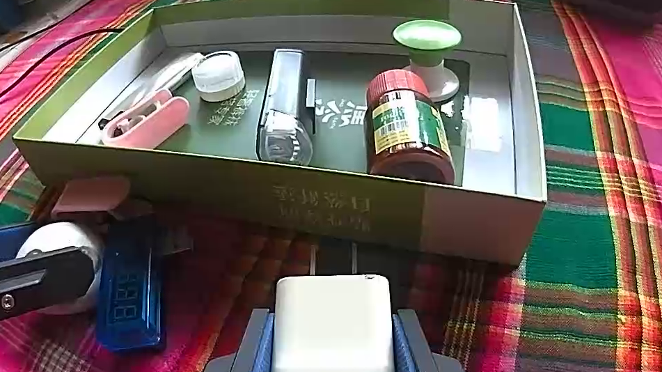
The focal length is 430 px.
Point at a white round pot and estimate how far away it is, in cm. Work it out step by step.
Position in the image: (217, 75)
Edge pixels: (194, 85), (243, 69)
Apparent size = √((243 − 194)² + (85 − 69)²) = 52 px
True size ≈ 2.8 cm
Distance = focal length × true size / apparent size = 430 × 2.8 / 52 = 23.2 cm
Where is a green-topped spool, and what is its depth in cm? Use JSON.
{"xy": [429, 54], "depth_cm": 18.4}
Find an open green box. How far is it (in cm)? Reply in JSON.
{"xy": [471, 221], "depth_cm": 13.0}
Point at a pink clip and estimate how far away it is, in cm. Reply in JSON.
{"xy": [144, 117], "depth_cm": 20.2}
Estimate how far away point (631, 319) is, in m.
0.120
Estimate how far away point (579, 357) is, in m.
0.116
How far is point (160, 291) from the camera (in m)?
0.146
